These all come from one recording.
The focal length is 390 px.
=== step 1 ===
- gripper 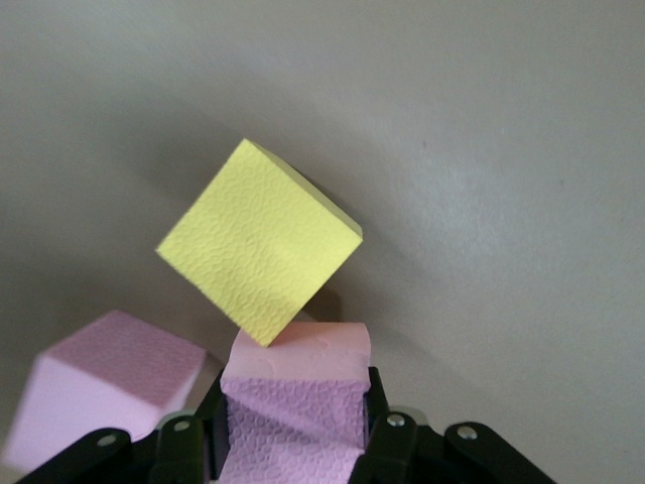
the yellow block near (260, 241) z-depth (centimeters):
15.4
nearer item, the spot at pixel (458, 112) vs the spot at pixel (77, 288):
spot at pixel (458, 112)
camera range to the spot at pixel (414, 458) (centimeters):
10.2
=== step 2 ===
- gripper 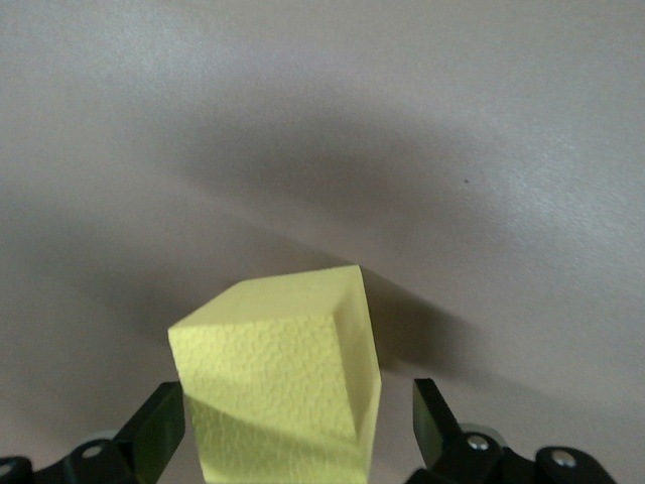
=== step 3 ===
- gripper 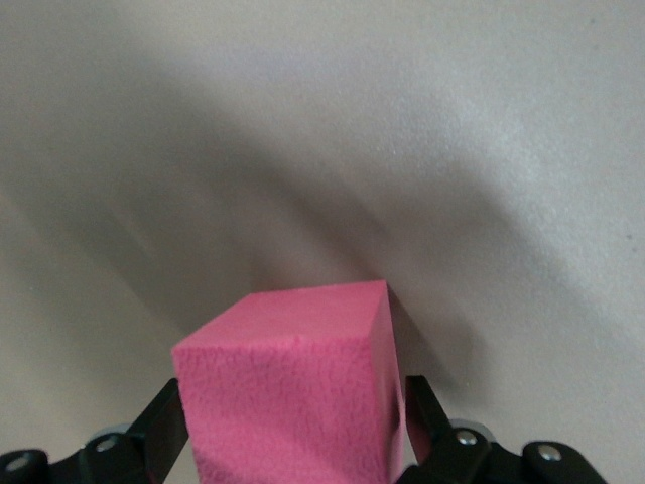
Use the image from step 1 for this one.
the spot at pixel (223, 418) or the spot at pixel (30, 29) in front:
spot at pixel (223, 418)
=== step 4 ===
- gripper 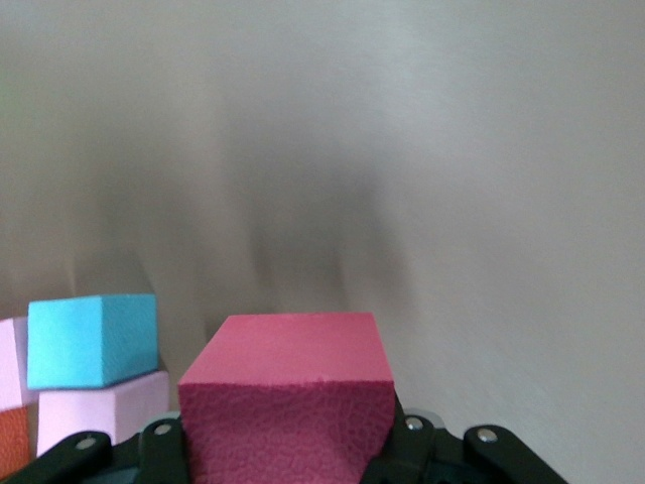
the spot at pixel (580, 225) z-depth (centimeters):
25.7
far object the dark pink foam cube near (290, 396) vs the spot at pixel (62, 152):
spot at pixel (62, 152)
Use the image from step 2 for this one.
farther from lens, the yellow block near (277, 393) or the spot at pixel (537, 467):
yellow block near (277, 393)
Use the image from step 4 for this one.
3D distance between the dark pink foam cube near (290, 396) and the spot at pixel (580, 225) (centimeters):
24.1
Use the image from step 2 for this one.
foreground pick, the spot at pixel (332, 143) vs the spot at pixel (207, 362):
spot at pixel (207, 362)
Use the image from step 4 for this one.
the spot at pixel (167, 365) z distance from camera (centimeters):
30.8
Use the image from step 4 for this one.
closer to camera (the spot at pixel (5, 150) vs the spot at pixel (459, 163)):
spot at pixel (459, 163)
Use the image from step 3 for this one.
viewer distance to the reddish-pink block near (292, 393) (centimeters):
10.4
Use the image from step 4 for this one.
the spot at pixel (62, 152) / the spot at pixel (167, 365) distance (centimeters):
21.8
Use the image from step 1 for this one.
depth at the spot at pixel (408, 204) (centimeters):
20.8
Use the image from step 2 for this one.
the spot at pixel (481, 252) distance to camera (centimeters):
16.2
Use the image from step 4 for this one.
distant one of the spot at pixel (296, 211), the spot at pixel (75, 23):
spot at pixel (75, 23)
